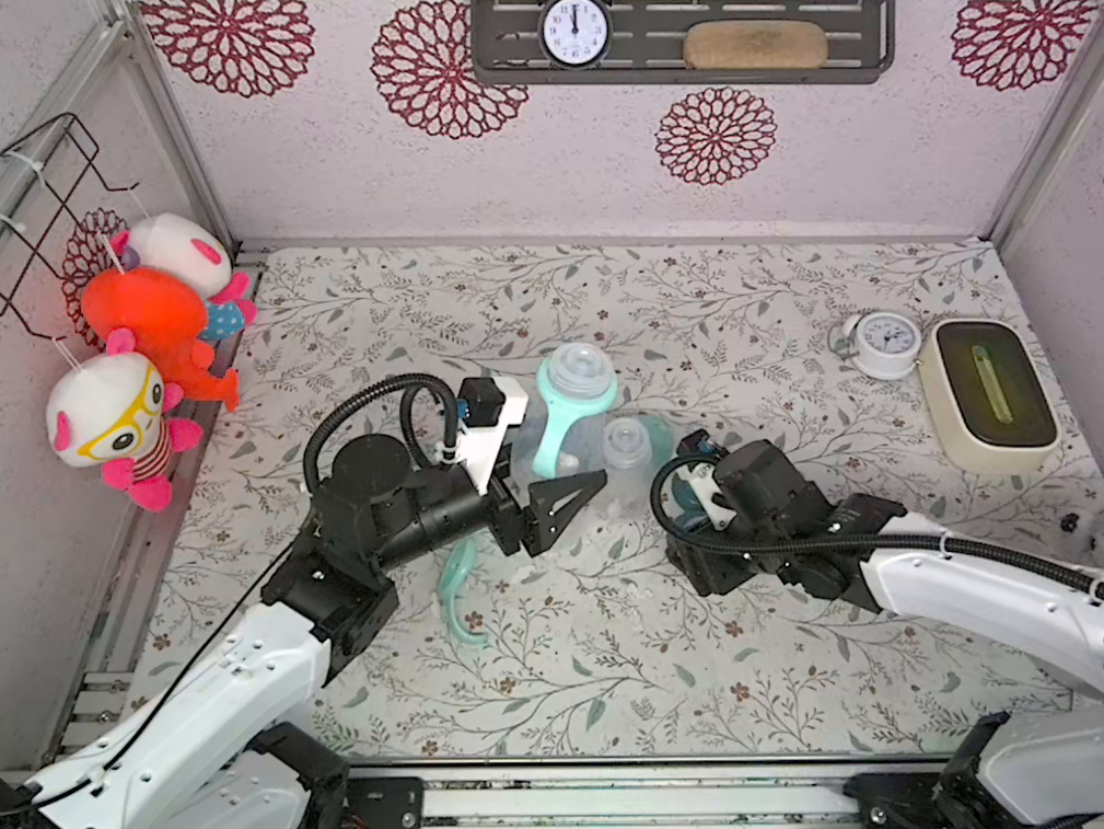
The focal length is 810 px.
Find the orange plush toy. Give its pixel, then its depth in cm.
(163, 315), 92.7 cm
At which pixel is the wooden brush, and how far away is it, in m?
(708, 45), 0.922 m
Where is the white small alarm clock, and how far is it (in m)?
(887, 343), 1.070 m
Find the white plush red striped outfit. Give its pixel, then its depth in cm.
(114, 405), 82.2 cm
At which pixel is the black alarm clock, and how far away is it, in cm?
(574, 27), 91.7 cm
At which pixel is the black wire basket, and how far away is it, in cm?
(37, 174), 79.3 cm
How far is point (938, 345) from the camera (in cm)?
103.0
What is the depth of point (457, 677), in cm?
84.3
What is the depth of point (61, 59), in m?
0.90
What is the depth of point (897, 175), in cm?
120.4
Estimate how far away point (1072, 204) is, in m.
1.11
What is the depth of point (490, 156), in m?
1.17
